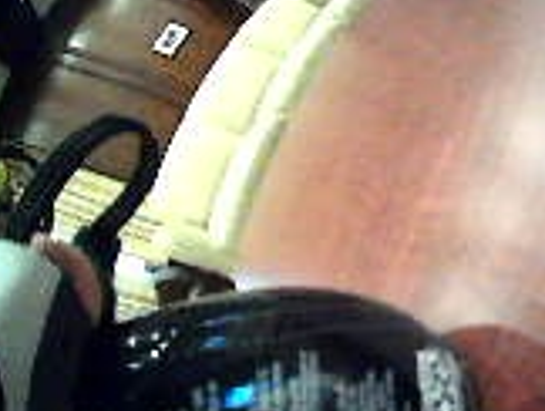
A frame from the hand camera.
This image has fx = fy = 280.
**Depth-wise, how much farther is the point at (385, 210) than the point at (479, 345)? Give it in mm. Answer in JSON.**
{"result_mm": 84}

**Depth-wise, how much farther is the point at (311, 146) than the point at (516, 314)? Give it in mm. Answer in JSON.**
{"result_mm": 258}

**Depth-wise, how much farther is the point at (264, 254) than the point at (539, 220)? Give it in mm. Answer in JSON.**
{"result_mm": 260}

